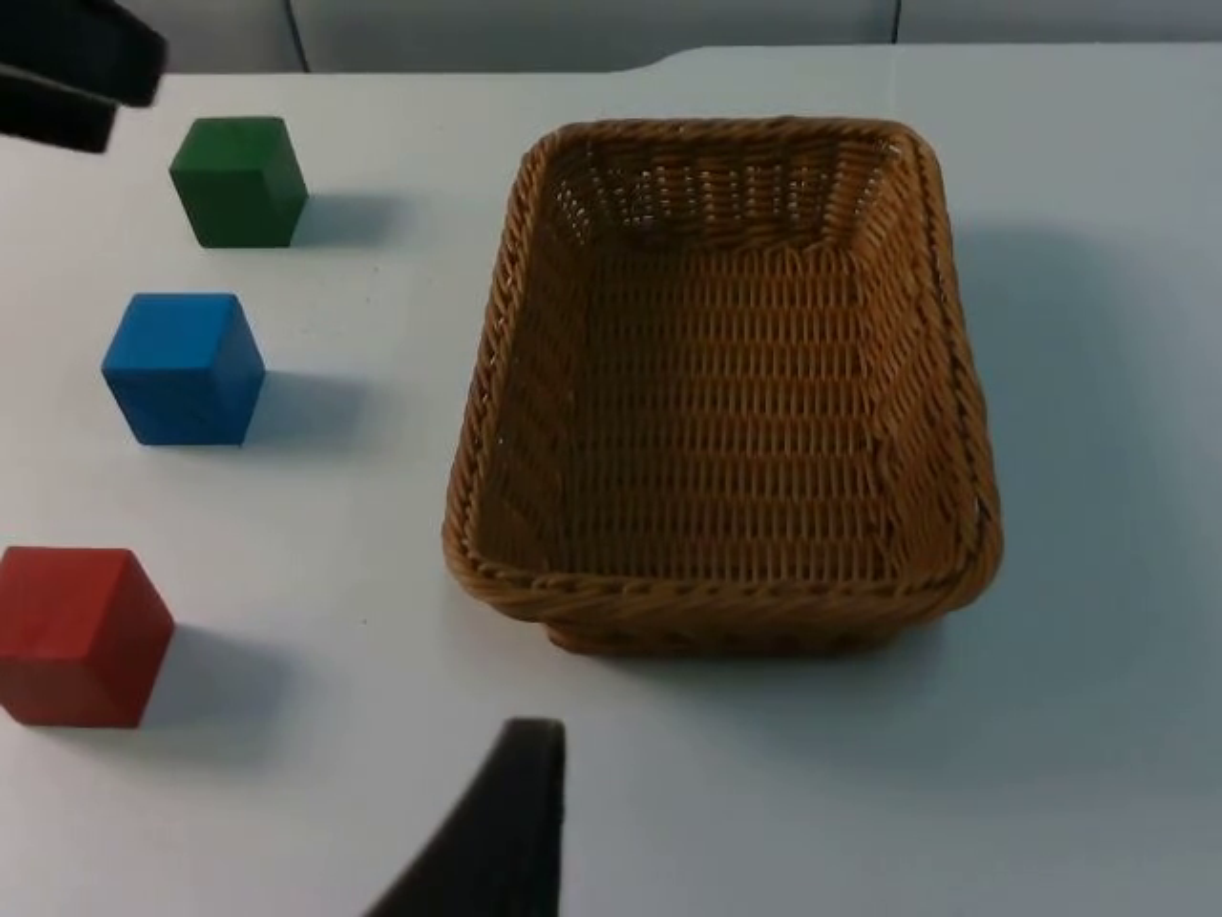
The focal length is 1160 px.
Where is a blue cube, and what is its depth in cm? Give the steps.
Pixel: (184, 363)
Opposite edges: (102, 369), (264, 369)
Span in pixels = 264 - 102 = 162 px
Actual span: about 7.5 cm
Distance = focal length * actual span / span in pixels = 1160 * 7.5 / 162 = 53.7 cm
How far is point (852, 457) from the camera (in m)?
0.507
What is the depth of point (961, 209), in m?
0.626
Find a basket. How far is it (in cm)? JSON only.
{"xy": [722, 447], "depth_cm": 51.7}
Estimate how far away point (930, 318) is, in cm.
47.8
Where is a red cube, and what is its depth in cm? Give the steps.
Pixel: (86, 625)
Opposite edges: (86, 549), (86, 725)
Span in pixels = 725 - 549 = 176 px
Actual span: about 6.6 cm
Distance = focal length * actual span / span in pixels = 1160 * 6.6 / 176 = 43.5 cm
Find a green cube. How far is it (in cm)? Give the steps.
Pixel: (235, 172)
Opposite edges: (238, 117), (238, 247)
Span in pixels = 247 - 117 = 130 px
Actual span: about 6.9 cm
Distance = focal length * actual span / span in pixels = 1160 * 6.9 / 130 = 61.6 cm
